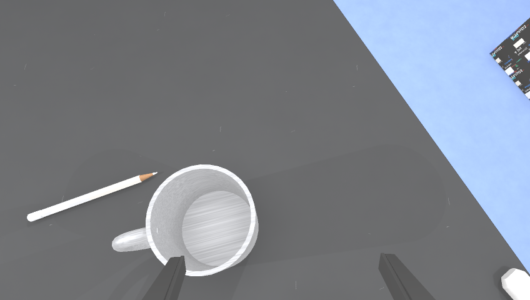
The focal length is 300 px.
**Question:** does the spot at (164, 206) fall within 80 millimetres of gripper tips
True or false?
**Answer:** false

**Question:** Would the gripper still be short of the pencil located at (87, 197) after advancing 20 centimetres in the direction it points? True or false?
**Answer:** false

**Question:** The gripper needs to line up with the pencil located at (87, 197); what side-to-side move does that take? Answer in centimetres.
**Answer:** left by 17.4 centimetres

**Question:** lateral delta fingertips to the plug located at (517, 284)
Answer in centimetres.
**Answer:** right by 20.4 centimetres

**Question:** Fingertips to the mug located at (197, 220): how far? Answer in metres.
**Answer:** 0.139 metres

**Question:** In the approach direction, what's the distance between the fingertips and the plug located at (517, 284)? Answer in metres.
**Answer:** 0.067 metres

